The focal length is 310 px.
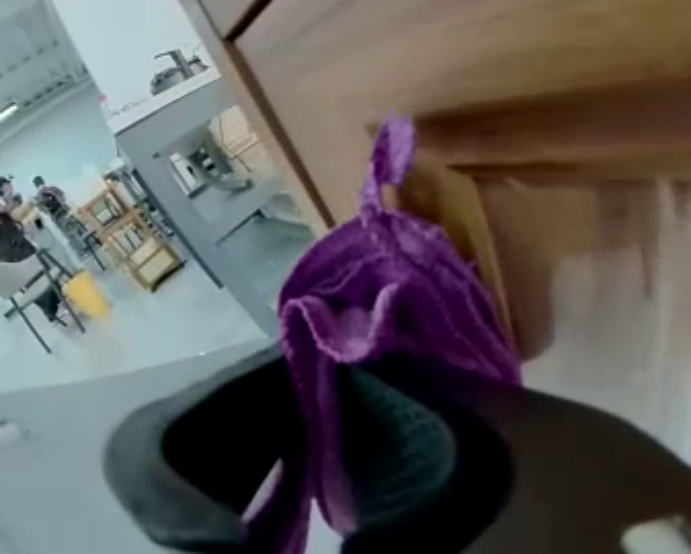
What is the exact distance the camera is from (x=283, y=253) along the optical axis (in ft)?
3.490

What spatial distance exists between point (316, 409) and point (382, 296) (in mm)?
45

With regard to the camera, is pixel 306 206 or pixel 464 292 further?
pixel 306 206

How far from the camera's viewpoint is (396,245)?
0.098 meters

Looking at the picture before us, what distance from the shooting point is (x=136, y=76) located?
2.009m

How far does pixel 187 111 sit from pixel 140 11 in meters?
2.813

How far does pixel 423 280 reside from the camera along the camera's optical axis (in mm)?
96

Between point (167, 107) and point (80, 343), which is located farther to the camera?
point (80, 343)

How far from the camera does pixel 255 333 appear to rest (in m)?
1.129

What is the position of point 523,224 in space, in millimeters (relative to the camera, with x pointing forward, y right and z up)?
(68, 42, 10)

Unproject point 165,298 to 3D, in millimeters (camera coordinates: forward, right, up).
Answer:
(1654, -1026, -167)

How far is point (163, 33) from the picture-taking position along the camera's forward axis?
2060 mm

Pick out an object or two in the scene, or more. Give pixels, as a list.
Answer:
- cloth [380,292]

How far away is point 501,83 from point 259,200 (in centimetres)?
88.7

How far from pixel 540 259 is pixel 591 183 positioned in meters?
0.026

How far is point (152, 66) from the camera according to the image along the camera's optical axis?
2092 millimetres

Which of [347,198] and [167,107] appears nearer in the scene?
[347,198]

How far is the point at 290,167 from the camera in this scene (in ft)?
0.342
